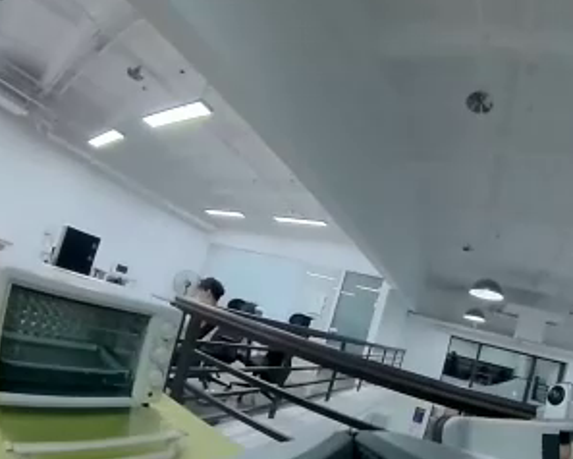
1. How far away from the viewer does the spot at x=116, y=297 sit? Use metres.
The spot at x=116, y=297 sits about 0.613 m away.
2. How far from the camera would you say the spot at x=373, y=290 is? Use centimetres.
539.9 cm, roughly.
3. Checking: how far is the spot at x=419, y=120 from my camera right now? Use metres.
2.790 m from the camera.
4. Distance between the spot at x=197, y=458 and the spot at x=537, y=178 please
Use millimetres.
The distance is about 3883 mm.
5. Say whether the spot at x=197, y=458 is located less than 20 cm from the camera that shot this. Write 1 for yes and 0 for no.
0
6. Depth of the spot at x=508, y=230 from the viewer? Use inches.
137.6 in, roughly.
